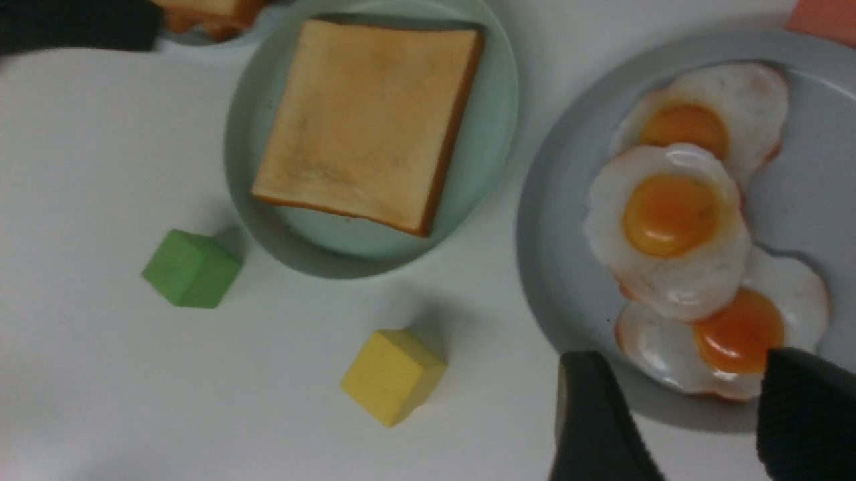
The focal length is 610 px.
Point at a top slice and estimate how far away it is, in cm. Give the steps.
Location: (370, 114)
Endpoints: (340, 213), (393, 29)
Size in pixels = √((393 − 340)² + (213 − 29)²) = 191 px
Actual size ≈ 11.0 cm
Depth = focal length × actual size ÷ size in pixels = 610 × 11.0 ÷ 191 = 35.1 cm
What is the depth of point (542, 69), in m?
0.335
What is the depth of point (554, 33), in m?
0.336
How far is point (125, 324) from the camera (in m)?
0.411
